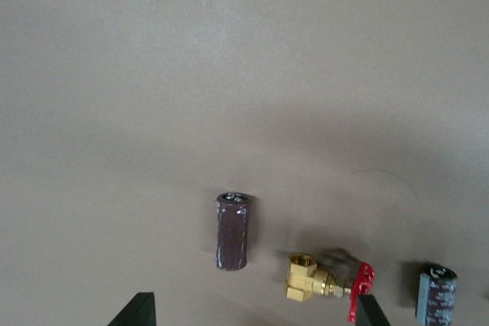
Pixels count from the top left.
The maximum extent of the small dark electrolytic capacitor at column 233, row 206 is roughly 0.07 meters.
